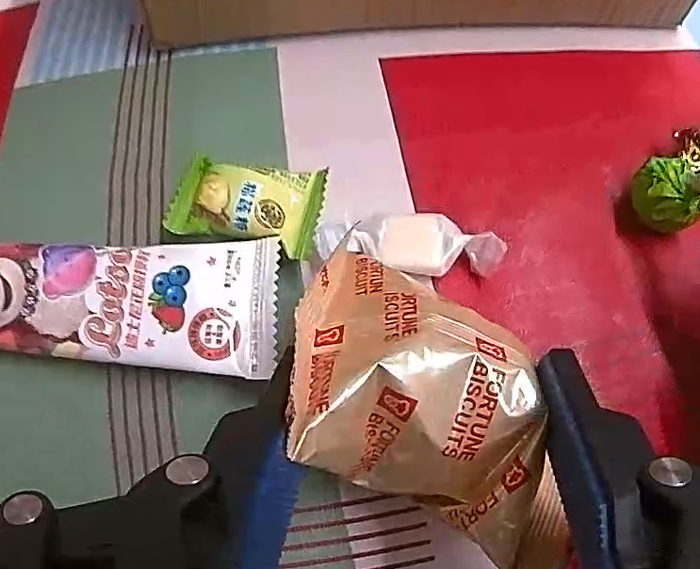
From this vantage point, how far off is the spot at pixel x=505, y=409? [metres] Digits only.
0.105
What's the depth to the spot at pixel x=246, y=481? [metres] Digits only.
0.084
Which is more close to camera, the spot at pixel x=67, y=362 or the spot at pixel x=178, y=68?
spot at pixel x=67, y=362
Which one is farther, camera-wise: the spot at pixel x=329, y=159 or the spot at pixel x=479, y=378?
spot at pixel x=329, y=159
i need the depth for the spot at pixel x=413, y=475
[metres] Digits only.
0.107
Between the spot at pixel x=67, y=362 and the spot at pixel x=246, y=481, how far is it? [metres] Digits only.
0.097
